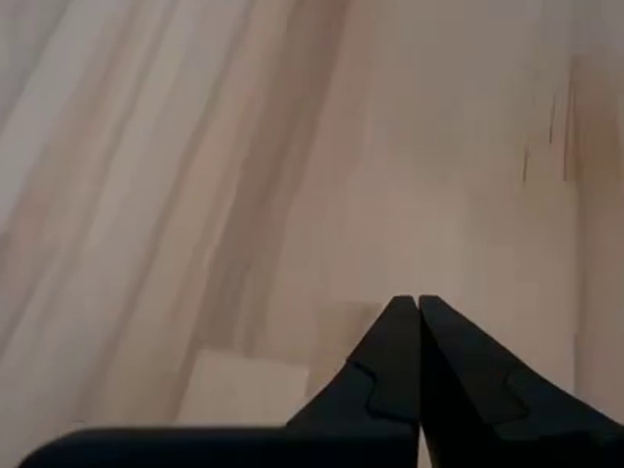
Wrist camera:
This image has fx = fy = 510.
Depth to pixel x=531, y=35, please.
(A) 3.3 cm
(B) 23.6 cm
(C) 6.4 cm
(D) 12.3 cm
B
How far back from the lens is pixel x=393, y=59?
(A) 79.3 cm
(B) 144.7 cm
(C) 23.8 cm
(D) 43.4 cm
C
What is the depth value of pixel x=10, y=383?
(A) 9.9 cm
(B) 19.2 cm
B
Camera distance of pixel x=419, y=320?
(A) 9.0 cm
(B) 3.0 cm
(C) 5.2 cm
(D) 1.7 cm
A
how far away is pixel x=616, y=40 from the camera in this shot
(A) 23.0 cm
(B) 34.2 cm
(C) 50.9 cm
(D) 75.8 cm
A
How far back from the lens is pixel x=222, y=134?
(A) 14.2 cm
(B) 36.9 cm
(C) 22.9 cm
C
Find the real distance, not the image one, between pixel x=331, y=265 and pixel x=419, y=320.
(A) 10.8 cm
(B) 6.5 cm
A
